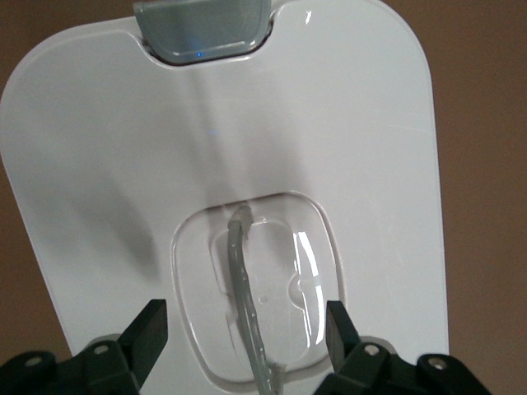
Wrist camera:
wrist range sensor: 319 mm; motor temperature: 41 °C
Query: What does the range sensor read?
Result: The wrist range sensor reads 319 mm.
Query: Check whether the end effector's approach axis comes within 1.5 inches of the grey handle located at (241,272). Yes or no?
Result: Yes.
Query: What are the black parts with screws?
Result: the gripper's fingers
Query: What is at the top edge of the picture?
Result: It is a smooth grey tab set into a notch in the white panel.
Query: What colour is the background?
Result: brown
